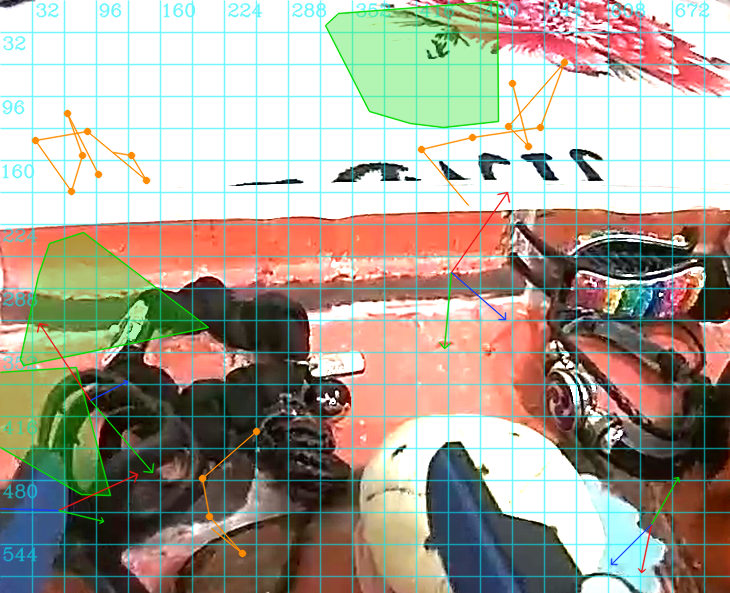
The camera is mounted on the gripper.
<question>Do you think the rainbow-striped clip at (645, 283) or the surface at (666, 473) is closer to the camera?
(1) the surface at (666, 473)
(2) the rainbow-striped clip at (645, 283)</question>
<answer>(1) the surface at (666, 473)</answer>
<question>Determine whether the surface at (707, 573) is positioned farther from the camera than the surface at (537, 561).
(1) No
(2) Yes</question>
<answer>(2) Yes</answer>
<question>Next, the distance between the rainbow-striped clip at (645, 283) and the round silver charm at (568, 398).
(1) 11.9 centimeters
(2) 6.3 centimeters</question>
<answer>(2) 6.3 centimeters</answer>
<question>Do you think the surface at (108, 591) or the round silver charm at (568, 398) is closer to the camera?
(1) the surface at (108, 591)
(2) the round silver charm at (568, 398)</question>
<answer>(1) the surface at (108, 591)</answer>
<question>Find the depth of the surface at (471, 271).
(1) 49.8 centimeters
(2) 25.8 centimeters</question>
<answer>(2) 25.8 centimeters</answer>
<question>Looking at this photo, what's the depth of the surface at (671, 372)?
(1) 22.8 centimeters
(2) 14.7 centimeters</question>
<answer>(1) 22.8 centimeters</answer>
